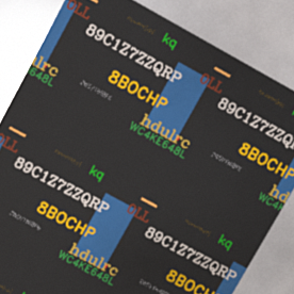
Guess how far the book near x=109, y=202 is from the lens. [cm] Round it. approx. 25 cm
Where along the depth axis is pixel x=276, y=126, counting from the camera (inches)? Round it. approx. 10 in
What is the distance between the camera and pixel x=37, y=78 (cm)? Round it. approx. 24 cm
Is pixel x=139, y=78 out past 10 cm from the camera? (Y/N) Y
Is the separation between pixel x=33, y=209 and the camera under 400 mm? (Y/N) Y
